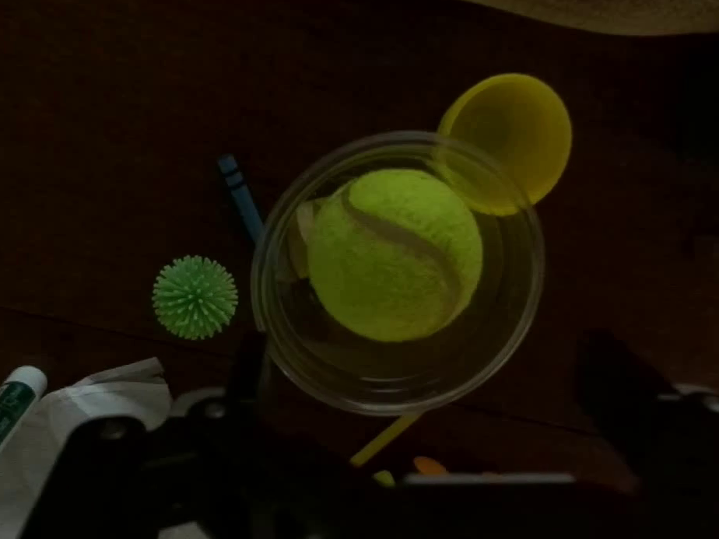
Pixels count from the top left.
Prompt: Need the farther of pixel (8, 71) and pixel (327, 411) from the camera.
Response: Pixel (327, 411)

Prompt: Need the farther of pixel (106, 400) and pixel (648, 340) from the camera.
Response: Pixel (648, 340)

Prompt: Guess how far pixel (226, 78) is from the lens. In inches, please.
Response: ~10.1 in

